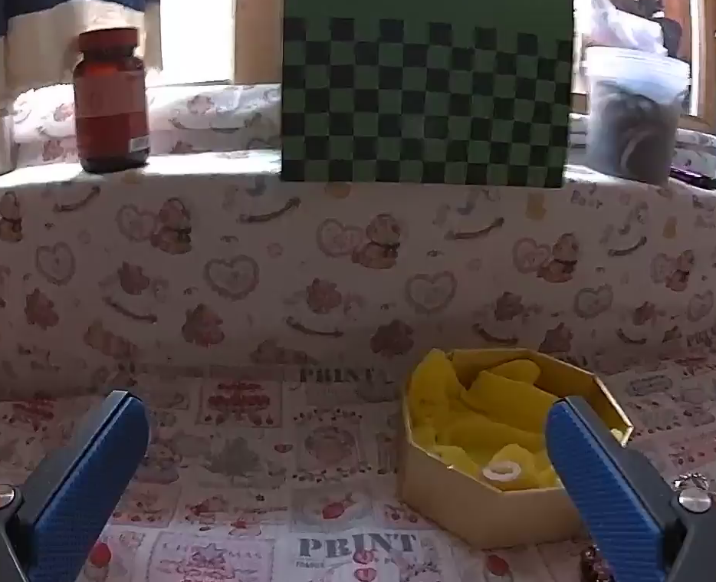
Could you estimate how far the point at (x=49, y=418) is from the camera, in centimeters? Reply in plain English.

I'd say 27.7 cm.

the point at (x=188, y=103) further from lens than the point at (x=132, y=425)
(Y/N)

Y.

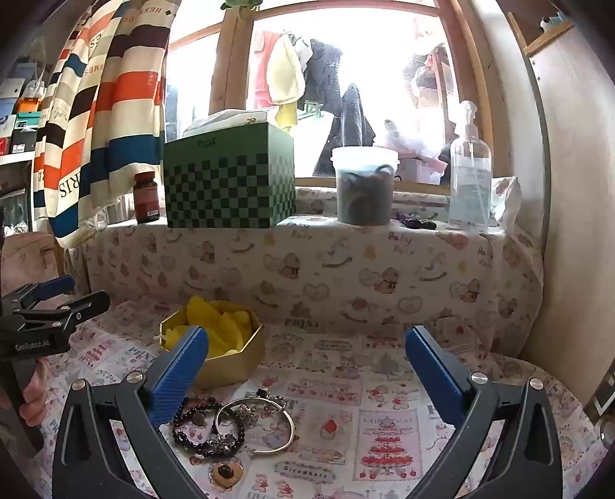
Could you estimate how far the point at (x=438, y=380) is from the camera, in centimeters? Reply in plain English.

I'd say 6.9 cm.

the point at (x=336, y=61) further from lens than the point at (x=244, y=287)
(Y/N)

Y.

